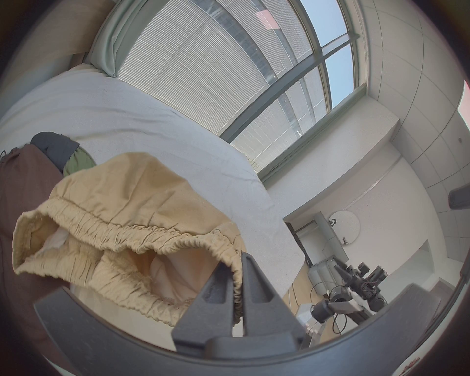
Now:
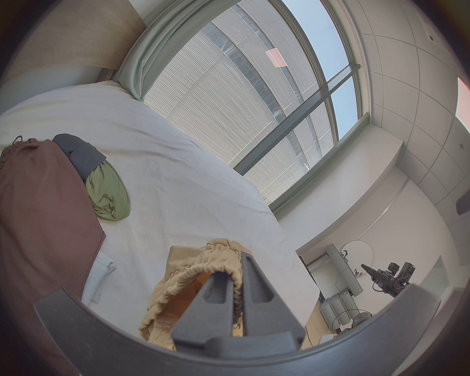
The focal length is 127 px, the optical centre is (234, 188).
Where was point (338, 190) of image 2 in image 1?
[329, 160]
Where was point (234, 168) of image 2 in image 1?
[220, 135]
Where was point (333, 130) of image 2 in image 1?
[326, 97]
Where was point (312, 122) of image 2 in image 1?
[307, 89]
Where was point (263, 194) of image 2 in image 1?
[254, 161]
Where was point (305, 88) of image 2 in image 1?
[300, 52]
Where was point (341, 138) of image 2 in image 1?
[334, 106]
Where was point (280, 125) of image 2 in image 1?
[271, 88]
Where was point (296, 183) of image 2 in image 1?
[286, 151]
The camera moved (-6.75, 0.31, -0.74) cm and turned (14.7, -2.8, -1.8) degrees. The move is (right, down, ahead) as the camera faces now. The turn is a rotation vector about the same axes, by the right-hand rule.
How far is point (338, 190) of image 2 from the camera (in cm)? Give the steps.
Match in image 1: (329, 160)
Lens distortion: too large to triangulate
Depth by eye ≈ 166.9 cm
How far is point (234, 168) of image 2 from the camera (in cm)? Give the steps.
Match in image 1: (220, 135)
Lens distortion: small
Without the rotation = (220, 135) rotated by (-14.7, 2.8, 1.8) degrees = (228, 170)
Shift in x = 228 - 234 = -6 px, too small to triangulate
Depth by eye ≈ 164.6 cm
